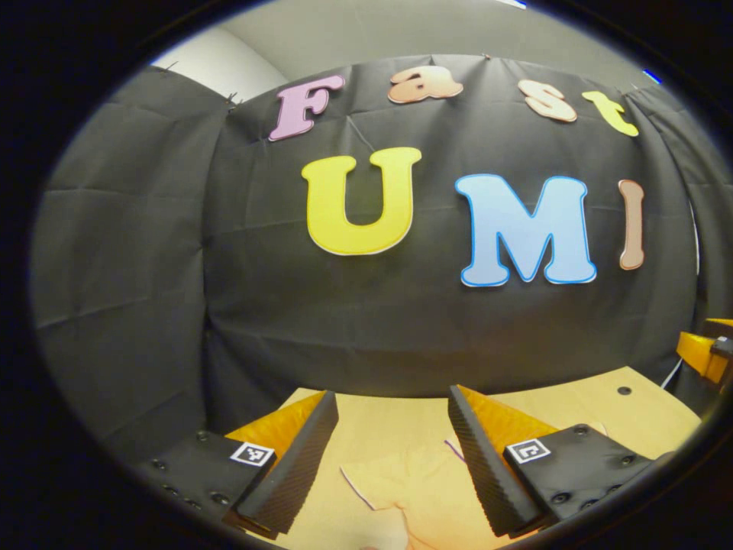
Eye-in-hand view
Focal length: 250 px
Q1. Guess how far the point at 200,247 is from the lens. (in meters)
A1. Looks like 0.838 meters.

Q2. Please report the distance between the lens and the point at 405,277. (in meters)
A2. Its depth is about 0.642 meters.

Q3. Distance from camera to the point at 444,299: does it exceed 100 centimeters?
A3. no

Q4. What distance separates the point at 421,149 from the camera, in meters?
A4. The camera is 0.648 meters from the point at 421,149.

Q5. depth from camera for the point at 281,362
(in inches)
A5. 29.3 inches or so.

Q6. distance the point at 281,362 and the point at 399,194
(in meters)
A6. Best guess: 0.710 meters.

